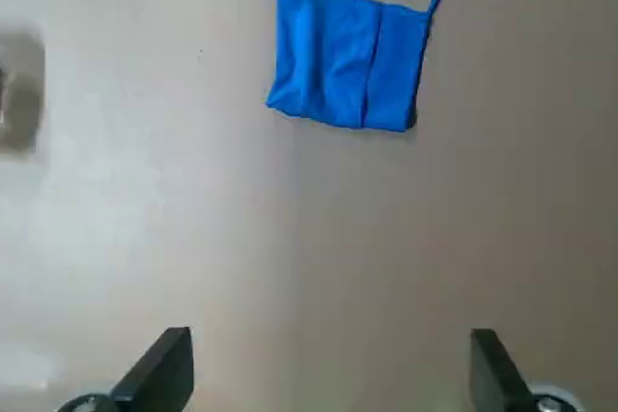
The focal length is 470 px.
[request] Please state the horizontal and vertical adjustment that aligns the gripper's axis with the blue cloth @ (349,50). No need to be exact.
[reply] 1 cm to the left and 15 cm up
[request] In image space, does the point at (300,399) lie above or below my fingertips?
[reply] Below
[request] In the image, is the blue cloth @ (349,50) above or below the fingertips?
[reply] Above
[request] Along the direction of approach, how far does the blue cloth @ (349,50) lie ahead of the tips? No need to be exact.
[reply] Around 41 cm
